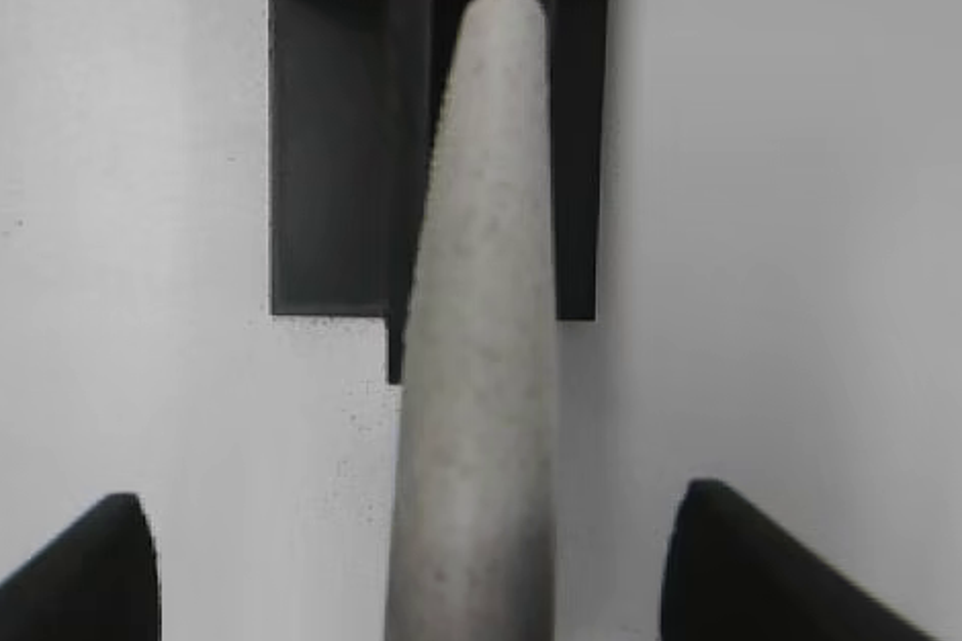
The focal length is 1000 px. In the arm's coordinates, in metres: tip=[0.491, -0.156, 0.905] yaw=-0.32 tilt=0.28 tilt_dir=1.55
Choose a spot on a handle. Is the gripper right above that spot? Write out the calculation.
Handle: pixel (475, 414)
Spot straight below the gripper: (418, 568)
Error right in the image ≈ 0.007 m
Error up in the image ≈ 0.023 m
Image right, in the arm's axes = (cos(yaw), sin(yaw)) = (cos(-0.32), sin(-0.32)) = (0.949, -0.315)
Image up, in the arm's axes = (-sin(yaw), cos(yaw)) = (0.315, 0.949)
Move = error right × image right + error up × image up = 0.007 × (0.949, -0.315) + 0.023 × (0.315, 0.949) = (0.014, 0.020) m
Goal = tip + move = (0.491, -0.156) + (0.014, 0.020) = (0.505, -0.136) m
Length of the move = √(0.014² + 0.020²) = 0.024 m
Lined up (within 0.02 m)? 0.024 ≥ 0.02, so no
